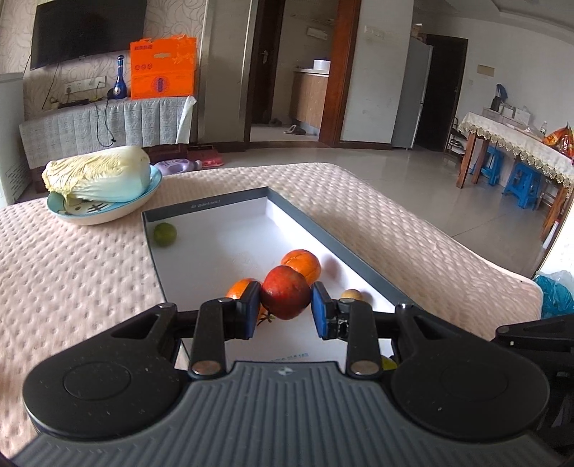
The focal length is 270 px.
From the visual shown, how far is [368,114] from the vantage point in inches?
104.08

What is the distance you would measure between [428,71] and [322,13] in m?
1.64

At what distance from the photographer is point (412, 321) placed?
8.0 centimetres

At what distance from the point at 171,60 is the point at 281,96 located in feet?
7.48

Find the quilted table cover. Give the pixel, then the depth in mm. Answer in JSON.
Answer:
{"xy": [78, 287], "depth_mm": 216}

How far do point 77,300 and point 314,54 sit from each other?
3874 millimetres

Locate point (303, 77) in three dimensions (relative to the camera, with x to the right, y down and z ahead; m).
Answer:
(0.224, -1.892, 3.058)

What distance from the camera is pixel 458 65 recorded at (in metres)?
3.00

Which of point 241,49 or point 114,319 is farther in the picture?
point 241,49

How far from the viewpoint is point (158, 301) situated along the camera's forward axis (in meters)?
0.23

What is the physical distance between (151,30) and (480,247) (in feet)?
9.01

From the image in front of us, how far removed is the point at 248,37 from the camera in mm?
1709

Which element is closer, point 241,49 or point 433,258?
point 433,258

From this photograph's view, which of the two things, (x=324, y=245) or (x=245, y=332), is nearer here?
(x=245, y=332)

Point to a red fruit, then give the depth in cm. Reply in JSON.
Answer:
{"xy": [285, 296], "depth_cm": 13.8}

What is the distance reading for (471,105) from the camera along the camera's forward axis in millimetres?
3135

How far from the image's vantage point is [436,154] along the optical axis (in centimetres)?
358.4

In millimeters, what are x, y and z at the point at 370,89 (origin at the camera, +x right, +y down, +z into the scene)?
(894, -1438, 2475)

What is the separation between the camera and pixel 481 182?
2.71m
